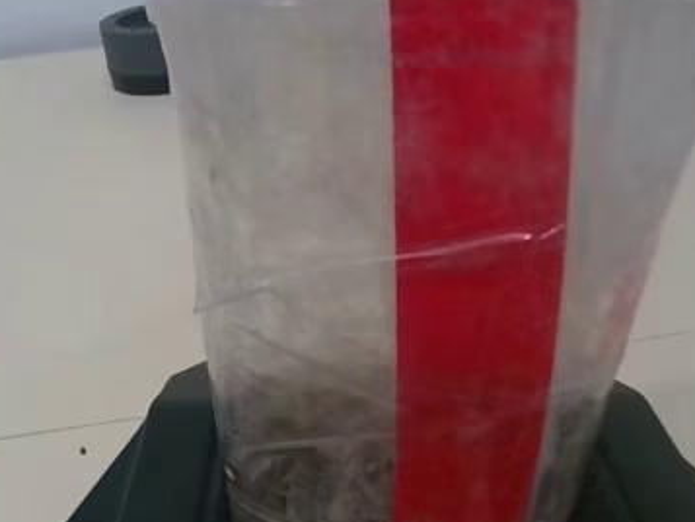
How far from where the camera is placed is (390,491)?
6.2 cm

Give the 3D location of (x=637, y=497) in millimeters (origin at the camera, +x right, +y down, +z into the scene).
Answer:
(24, 19, 63)

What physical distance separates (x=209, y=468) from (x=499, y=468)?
0.025 meters

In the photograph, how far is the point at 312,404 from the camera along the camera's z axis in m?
0.062

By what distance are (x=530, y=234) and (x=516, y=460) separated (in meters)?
0.019

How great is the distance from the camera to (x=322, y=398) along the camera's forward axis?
6.2cm

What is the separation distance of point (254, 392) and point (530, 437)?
0.076 feet

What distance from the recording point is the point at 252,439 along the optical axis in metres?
0.065

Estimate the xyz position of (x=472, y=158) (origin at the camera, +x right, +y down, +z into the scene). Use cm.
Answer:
(0.9, -0.8, 5.9)

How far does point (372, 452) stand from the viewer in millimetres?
61

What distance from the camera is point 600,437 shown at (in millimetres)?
69

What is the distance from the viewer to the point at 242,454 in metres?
0.066

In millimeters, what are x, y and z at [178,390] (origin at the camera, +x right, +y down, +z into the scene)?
(-17, 13, 75)

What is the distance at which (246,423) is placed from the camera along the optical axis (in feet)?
0.214

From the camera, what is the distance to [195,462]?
2.58 inches
